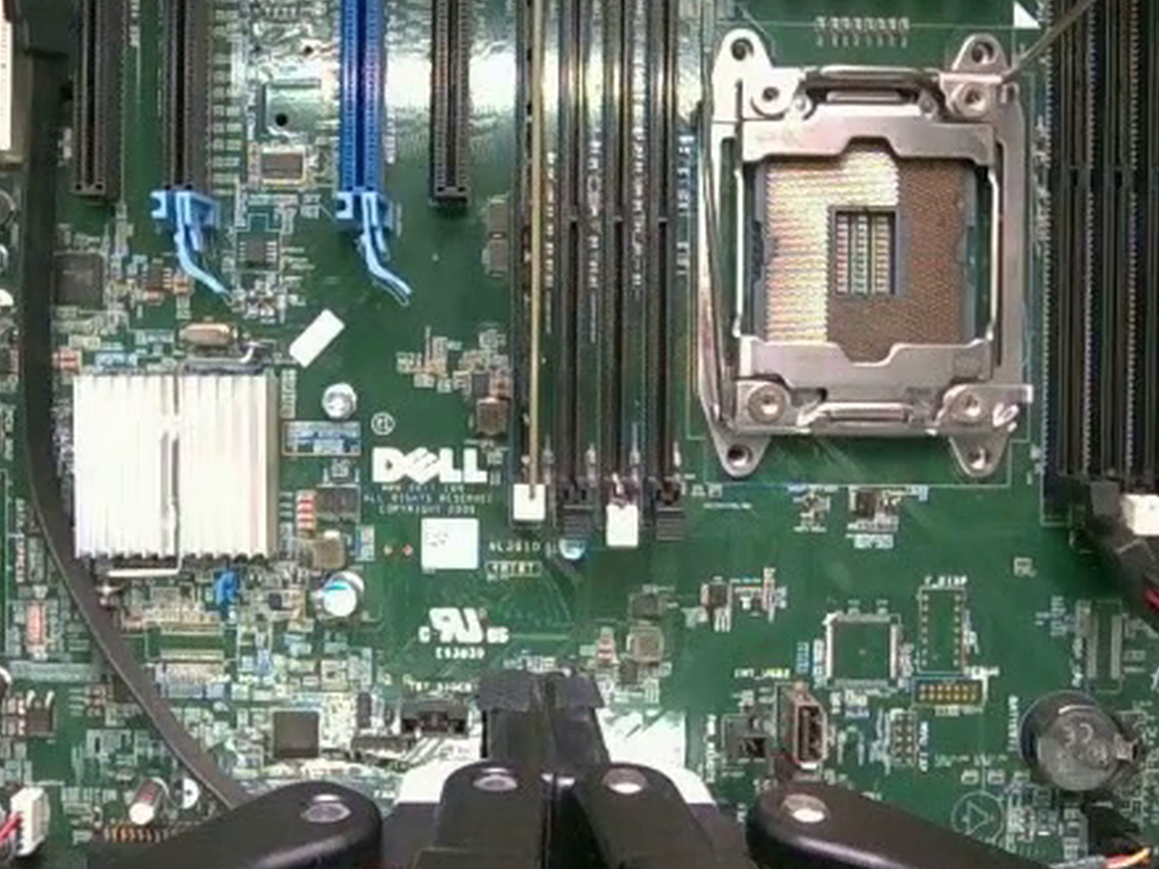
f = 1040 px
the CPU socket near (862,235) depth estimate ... 24.0 cm
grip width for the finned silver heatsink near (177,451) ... 4.6 cm
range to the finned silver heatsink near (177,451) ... 23.4 cm
